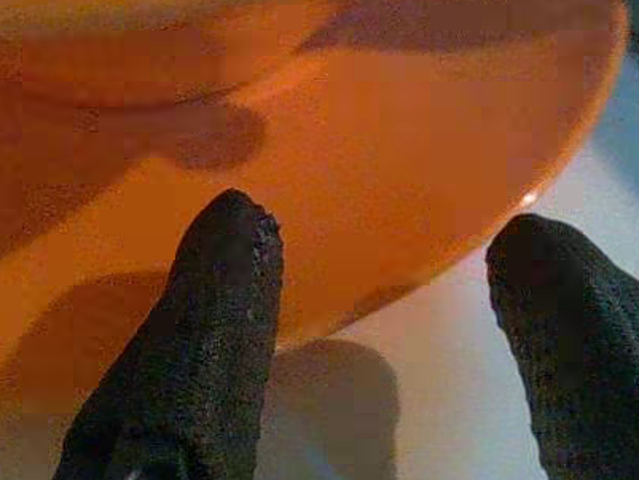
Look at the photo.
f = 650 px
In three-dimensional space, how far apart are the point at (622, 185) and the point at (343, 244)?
7 cm
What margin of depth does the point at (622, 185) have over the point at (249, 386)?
8 cm
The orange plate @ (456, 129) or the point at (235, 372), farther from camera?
The orange plate @ (456, 129)
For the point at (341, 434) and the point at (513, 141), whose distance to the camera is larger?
The point at (513, 141)
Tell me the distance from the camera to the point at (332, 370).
12 cm
